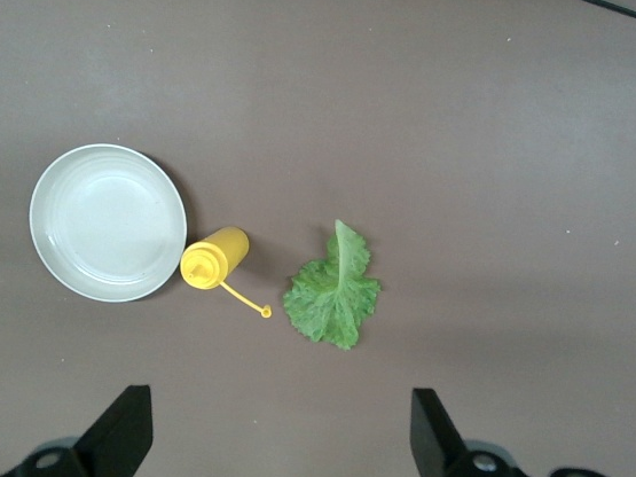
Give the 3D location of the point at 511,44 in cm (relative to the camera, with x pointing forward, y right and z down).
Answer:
(52.8, 23.2, -23.3)

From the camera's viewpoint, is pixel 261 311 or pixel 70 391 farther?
pixel 70 391

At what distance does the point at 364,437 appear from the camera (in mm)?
614

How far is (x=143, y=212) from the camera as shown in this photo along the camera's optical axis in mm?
564

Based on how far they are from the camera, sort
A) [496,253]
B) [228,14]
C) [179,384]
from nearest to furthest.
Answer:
[228,14] < [496,253] < [179,384]

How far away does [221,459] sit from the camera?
62.5 cm

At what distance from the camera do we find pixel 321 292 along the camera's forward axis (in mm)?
560

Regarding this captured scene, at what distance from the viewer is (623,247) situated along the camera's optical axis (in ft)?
1.85

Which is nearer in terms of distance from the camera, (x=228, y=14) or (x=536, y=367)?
(x=228, y=14)

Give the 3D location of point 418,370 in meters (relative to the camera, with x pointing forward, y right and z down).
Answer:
(0.596, 0.135, 0.178)

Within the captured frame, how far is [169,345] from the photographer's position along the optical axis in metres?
0.60

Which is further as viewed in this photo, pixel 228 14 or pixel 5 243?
pixel 5 243

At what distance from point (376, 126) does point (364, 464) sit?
46.2 cm

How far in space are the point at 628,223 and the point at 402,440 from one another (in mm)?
411

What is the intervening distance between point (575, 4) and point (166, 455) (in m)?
0.79

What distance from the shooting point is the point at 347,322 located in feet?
1.86

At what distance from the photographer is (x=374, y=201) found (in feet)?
1.84

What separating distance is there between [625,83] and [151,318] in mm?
666

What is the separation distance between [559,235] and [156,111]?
53.2 centimetres

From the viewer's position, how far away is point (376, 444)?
0.61m

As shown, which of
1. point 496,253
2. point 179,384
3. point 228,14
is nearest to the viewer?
point 228,14

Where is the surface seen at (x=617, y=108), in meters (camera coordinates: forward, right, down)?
(0.537, 0.364, -0.159)

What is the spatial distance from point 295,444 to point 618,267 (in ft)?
1.61
